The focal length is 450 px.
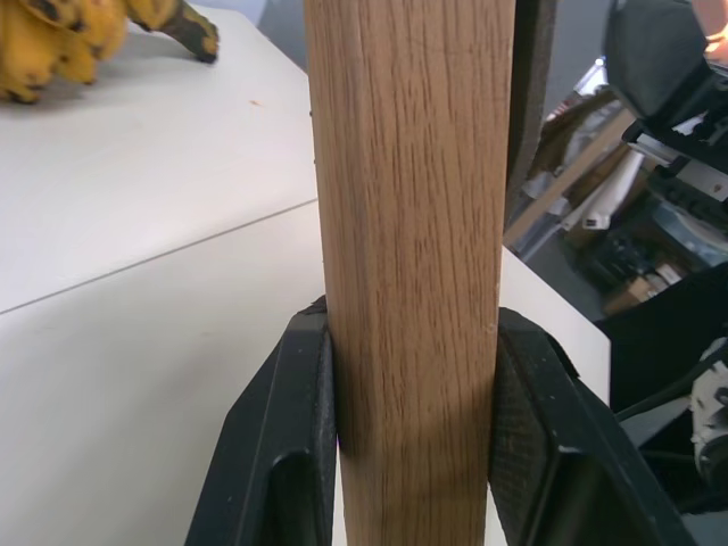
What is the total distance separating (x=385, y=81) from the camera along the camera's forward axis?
0.219 ft

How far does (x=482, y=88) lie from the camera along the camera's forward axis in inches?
2.73

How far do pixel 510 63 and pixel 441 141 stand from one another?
0.056 feet

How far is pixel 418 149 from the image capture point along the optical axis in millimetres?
69

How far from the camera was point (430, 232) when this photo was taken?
71 mm

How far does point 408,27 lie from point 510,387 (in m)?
0.057

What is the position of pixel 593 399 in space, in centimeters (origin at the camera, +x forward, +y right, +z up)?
(6.5, 3.4, -1.8)

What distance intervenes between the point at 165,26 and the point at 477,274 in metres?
0.493

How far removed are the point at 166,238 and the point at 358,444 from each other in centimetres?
27.2

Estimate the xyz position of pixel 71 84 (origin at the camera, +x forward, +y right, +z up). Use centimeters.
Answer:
(36.7, -24.0, 15.7)

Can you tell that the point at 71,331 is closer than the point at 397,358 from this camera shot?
No

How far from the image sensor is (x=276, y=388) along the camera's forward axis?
0.067m

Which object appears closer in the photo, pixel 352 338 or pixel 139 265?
pixel 352 338

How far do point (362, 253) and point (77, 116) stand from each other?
372 millimetres

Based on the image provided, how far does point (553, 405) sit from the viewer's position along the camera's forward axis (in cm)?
6.3

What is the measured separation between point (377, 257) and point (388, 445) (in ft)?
0.104

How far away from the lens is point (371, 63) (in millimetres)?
66

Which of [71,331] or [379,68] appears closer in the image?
[379,68]

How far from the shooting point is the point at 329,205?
79mm

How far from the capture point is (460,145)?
0.070 metres

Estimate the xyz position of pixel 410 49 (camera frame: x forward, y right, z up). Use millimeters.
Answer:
(66, 7, 34)
